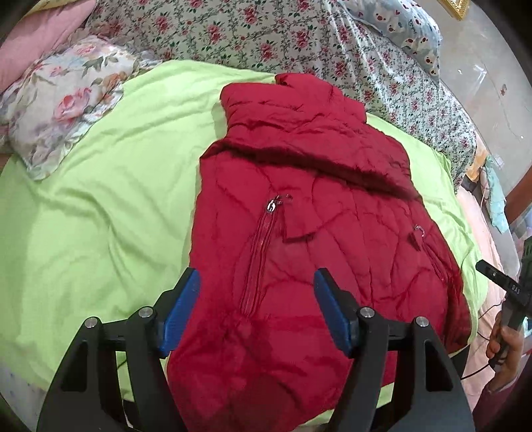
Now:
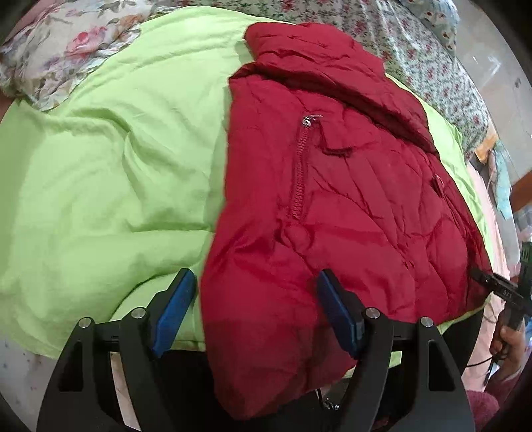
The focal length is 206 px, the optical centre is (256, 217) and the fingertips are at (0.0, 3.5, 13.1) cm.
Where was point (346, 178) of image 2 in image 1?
[306, 263]
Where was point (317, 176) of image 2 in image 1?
[273, 268]
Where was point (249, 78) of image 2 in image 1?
[218, 158]
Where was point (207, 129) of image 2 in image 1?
[178, 218]
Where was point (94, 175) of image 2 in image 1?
[85, 260]
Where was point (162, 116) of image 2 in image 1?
[138, 203]
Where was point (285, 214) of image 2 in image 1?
[237, 314]
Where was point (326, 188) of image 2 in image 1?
[282, 279]
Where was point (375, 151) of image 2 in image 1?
[344, 222]
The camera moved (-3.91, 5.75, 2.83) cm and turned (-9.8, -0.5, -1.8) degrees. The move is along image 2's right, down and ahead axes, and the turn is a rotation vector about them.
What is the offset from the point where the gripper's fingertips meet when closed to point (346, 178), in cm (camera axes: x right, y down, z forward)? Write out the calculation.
In image 1: (306, 263)
Lens distortion: too large to triangulate
Depth by eye ≈ 20.3 cm
Right of the camera ≈ 9.6 cm
Down from the camera ≈ -4.2 cm
Offset = (right, down, depth) − fingertips = (9.6, -4.2, 20.3) − (0.0, 3.5, 13.1) = (9.6, -7.7, 7.2) cm
Would closing now pinch that exact spot? no
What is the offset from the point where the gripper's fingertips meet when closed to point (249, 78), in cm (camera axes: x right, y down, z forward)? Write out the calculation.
In image 1: (218, 158)
Lens distortion: too large to triangulate
Depth by eye ≈ 23.8 cm
Right of the camera ≈ -1.1 cm
Down from the camera ≈ -19.2 cm
Offset = (right, down, depth) − fingertips = (-1.1, -19.2, 23.8) − (0.0, 3.5, 13.1) = (-1.1, -22.7, 10.7) cm
Would closing now pinch that exact spot? no
